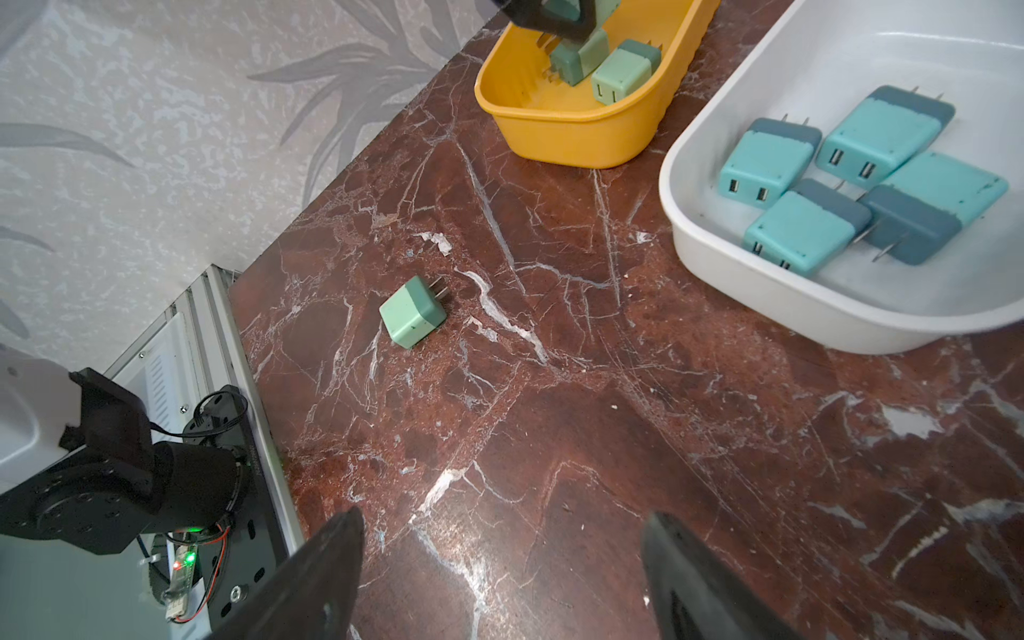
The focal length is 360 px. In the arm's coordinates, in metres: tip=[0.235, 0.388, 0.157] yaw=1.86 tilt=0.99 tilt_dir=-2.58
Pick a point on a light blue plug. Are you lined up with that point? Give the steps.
Light blue plug: pixel (897, 121)
Spot straight below the gripper: (594, 524)
Offset right in the picture ≈ 0.201 m
Offset up in the picture ≈ 0.196 m
Picture right, in the arm's axes = (cos(yaw), sin(yaw)) = (cos(1.86), sin(1.86)) = (-0.285, 0.958)
Picture up, in the arm's axes = (-sin(yaw), cos(yaw)) = (-0.958, -0.285)
Move = offset right · picture right + offset up · picture up = 0.201 · (-0.285, 0.958) + 0.196 · (-0.958, -0.285) = (-0.245, 0.137) m
Target = tip + move = (0.235, 0.388) + (-0.245, 0.137) = (-0.010, 0.525) m
Length of the move = √((-0.245)² + 0.137²) = 0.281 m
Lined up (within 0.02 m)? 0.281 ≥ 0.02, so no
